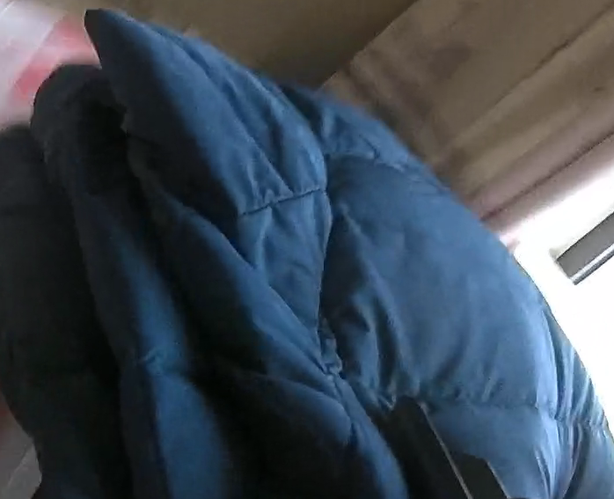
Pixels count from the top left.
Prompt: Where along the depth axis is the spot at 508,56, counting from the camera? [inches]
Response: 34.7 in

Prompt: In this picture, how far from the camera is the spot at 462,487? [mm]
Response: 85 mm

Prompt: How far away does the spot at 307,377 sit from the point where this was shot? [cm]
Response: 9.6 cm

